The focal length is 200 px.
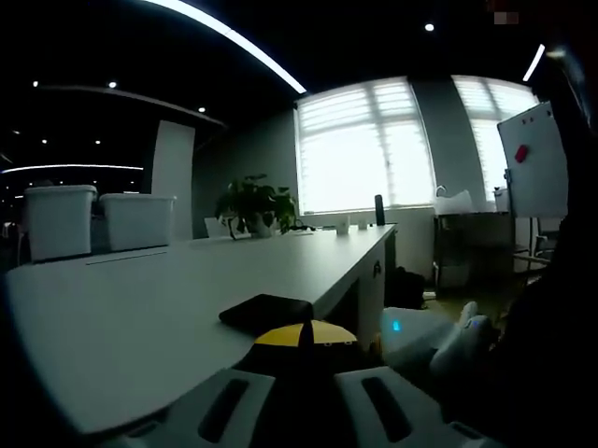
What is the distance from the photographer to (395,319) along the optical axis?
0.332 feet

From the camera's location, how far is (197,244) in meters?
0.79

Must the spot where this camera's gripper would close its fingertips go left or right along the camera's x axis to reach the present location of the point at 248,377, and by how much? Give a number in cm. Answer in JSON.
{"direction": "left", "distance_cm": 1.9}

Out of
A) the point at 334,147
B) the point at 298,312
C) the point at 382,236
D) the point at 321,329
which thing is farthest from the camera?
the point at 334,147

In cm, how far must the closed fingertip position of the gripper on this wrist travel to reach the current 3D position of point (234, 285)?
11.9

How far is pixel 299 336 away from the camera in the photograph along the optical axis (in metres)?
0.09

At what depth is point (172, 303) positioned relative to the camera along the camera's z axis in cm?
14.6

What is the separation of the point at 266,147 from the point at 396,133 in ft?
6.27

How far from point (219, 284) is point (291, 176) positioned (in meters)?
2.59

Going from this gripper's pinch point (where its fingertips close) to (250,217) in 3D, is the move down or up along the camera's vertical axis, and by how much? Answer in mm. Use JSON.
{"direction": "up", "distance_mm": 101}

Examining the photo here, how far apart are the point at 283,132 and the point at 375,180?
1550 millimetres

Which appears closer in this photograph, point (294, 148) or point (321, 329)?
point (321, 329)

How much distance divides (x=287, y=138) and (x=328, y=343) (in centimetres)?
295.3

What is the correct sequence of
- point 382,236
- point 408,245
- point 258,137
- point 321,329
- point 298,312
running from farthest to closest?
point 258,137
point 408,245
point 382,236
point 298,312
point 321,329

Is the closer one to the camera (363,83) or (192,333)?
(192,333)

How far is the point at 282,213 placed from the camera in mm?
963

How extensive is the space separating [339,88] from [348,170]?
1281 millimetres

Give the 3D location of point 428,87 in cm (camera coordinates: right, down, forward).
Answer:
(160.9, -183.1, 168.8)

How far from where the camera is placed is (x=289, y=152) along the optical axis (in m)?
2.68

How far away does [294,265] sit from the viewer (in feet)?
0.97

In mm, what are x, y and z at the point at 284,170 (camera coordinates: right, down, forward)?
(-296, -814, 2722)

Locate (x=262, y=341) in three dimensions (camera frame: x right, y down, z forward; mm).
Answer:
(-21, 56, 83)

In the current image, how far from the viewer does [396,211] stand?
2.04 metres

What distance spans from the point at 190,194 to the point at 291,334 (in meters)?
3.33

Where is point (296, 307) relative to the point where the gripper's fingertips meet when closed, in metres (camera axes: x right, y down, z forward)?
(-0.003, 0.005, 0.004)

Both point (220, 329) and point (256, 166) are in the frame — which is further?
point (256, 166)

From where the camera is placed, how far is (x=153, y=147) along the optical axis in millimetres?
2154
